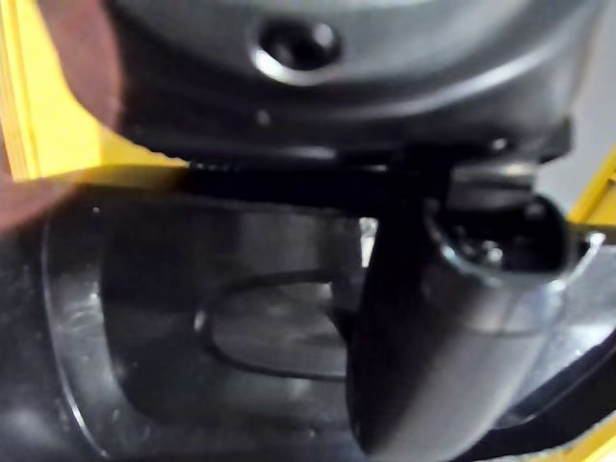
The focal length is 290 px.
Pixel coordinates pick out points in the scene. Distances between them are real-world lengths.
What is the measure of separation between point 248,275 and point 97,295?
6.4cm

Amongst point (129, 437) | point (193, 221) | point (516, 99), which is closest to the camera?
point (516, 99)

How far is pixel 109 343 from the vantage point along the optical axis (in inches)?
4.75

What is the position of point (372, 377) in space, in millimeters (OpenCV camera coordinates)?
(14, 34, 75)

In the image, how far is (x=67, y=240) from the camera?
10.2 cm

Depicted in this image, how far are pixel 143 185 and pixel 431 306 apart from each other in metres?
0.089

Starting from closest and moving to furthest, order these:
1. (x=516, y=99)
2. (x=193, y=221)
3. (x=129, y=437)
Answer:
(x=516, y=99) → (x=193, y=221) → (x=129, y=437)

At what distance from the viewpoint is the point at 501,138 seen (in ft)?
0.168

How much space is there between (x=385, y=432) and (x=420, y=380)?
0.090 feet

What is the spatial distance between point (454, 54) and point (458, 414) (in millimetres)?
70

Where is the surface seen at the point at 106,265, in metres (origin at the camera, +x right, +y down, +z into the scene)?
(-0.081, 0.007, 0.108)

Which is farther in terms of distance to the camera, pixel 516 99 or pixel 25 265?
pixel 25 265

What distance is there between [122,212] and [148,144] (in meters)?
0.048

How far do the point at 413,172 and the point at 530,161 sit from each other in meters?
0.021

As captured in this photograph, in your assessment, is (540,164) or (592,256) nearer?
(540,164)

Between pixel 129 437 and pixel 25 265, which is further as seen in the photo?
pixel 129 437

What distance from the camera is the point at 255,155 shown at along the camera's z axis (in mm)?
56

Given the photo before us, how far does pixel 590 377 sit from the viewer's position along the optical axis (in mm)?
148

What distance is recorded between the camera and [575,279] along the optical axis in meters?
0.114

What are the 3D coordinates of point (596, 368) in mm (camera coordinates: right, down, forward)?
(137, 60, 141)

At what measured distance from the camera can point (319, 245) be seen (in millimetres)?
96

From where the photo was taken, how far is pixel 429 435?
7.1 centimetres

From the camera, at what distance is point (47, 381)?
11.4 centimetres
